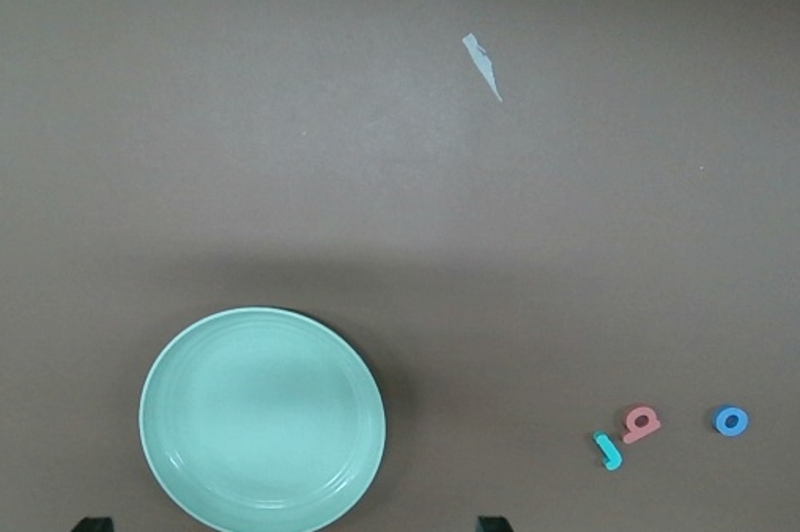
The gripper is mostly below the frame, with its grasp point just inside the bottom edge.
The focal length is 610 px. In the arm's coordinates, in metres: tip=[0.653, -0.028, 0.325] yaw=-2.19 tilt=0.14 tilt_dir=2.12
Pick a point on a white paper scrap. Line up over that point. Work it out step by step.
White paper scrap: pixel (479, 55)
Where the gripper would land: (345, 287)
Offset right in the image ≈ 0.104 m
Offset up in the image ≈ 0.175 m
Image right, in the arm's axes = (cos(yaw), sin(yaw)) = (cos(-2.19), sin(-2.19)) = (-0.580, -0.814)
Image up, in the arm's axes = (-sin(yaw), cos(yaw)) = (0.814, -0.580)
Move = offset right · image right + offset up · image up = 0.104 · (-0.580, -0.814) + 0.175 · (0.814, -0.580) = (0.082, -0.186) m
New position = tip + move = (0.653, -0.028) + (0.082, -0.186) = (0.735, -0.214) m
Length of the move = √(0.082² + (-0.186)²) = 0.203 m
Lined up before moving (within 0.02 m)? 0.203 ≥ 0.02, so no
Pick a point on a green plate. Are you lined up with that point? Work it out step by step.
Green plate: pixel (262, 419)
Where the gripper would land: (345, 287)
Offset right in the image ≈ -0.070 m
Offset up in the image ≈ -0.110 m
Image right, in the arm's axes = (cos(yaw), sin(yaw)) = (cos(-2.19), sin(-2.19)) = (-0.580, -0.814)
Image up, in the arm's axes = (-sin(yaw), cos(yaw)) = (0.814, -0.580)
Move = offset right · image right + offset up · image up = -0.070 · (-0.580, -0.814) + (-0.110) · (0.814, -0.580) = (-0.049, 0.121) m
New position = tip + move = (0.653, -0.028) + (-0.049, 0.121) = (0.604, 0.093) m
Length of the move = √((-0.049)² + 0.121²) = 0.131 m
Lined up (within 0.02 m)? 0.131 ≥ 0.02, so no
